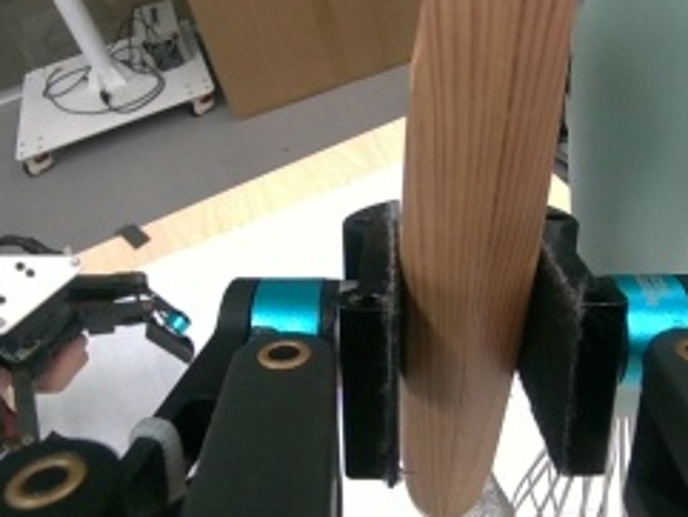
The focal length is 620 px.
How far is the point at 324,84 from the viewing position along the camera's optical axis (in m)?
2.082

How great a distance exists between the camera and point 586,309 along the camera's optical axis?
77mm

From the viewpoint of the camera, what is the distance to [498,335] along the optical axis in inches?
3.52

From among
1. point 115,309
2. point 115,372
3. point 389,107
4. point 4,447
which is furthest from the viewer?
point 389,107

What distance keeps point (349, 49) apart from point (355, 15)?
11.5cm

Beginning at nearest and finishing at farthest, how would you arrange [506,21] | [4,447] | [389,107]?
[506,21]
[4,447]
[389,107]

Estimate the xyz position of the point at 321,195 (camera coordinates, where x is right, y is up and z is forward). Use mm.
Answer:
(-24, 71, 700)

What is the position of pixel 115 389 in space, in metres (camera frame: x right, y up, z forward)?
(-0.203, -0.117, 0.578)

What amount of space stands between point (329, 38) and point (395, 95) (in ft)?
0.921

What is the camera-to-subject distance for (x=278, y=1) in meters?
1.868

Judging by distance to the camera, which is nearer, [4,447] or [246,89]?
[4,447]

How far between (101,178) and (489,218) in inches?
82.98

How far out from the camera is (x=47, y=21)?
244.1cm

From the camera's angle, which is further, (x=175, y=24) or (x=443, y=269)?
(x=175, y=24)

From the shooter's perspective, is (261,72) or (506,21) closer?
(506,21)

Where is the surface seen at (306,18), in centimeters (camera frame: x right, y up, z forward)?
(-11.3, 75.1, 192.3)

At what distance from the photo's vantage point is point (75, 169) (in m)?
2.090

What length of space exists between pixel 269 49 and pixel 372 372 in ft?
6.607

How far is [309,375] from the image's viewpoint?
2.57 inches

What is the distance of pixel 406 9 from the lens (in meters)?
1.992

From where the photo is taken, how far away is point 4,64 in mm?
2494

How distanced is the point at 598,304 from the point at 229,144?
1.990 meters
